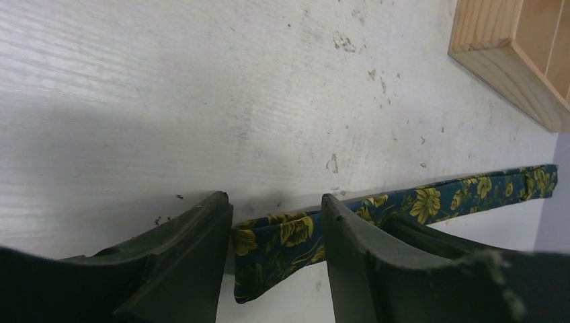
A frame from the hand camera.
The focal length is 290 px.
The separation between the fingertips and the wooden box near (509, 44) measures 23 cm.
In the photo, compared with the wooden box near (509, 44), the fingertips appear lower.
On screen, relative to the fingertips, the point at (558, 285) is lower.
